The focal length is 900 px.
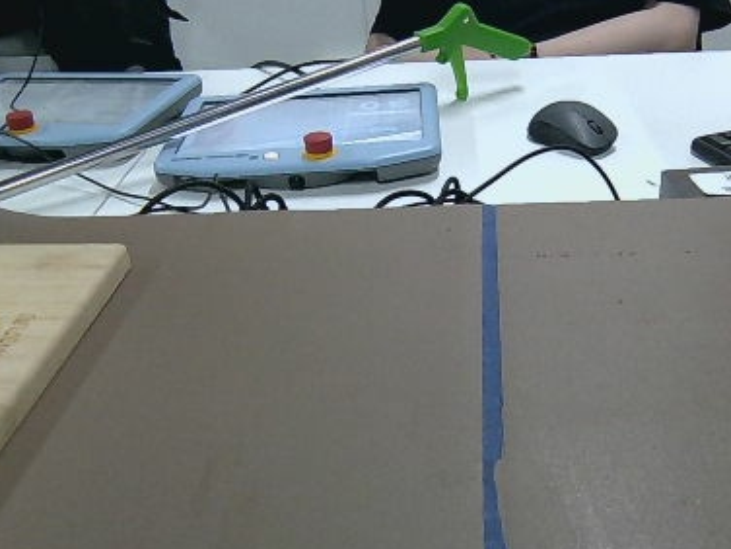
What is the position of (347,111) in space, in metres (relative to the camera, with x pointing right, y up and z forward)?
(-0.020, 0.185, 1.042)

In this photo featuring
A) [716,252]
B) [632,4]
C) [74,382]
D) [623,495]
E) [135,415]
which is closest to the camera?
[623,495]

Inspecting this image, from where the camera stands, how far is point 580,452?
40.5 centimetres

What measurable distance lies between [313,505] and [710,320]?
0.246 metres

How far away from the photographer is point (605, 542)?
357mm

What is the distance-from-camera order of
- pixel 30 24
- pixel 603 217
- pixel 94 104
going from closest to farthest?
pixel 603 217 → pixel 94 104 → pixel 30 24

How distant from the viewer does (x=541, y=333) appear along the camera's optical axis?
1.612ft

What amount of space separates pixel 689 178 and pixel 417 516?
0.464m

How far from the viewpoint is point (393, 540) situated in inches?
14.61

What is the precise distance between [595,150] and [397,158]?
8.51 inches

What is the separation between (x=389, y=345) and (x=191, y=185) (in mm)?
495

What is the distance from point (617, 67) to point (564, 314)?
2.623 feet

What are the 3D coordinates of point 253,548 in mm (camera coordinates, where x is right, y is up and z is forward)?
(-46, -114, 376)

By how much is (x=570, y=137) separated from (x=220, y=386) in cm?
60.5

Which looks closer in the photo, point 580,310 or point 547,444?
point 547,444

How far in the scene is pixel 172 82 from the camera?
3.853 feet

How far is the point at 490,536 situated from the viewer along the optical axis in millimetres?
367

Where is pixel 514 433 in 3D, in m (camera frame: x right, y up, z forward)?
(0.071, -0.076, 0.422)

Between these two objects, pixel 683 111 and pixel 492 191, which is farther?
pixel 683 111

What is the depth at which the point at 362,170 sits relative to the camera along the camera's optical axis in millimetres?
918

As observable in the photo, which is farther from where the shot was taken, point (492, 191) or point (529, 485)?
point (492, 191)

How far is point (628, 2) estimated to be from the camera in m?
1.366

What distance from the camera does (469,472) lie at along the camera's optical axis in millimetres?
401
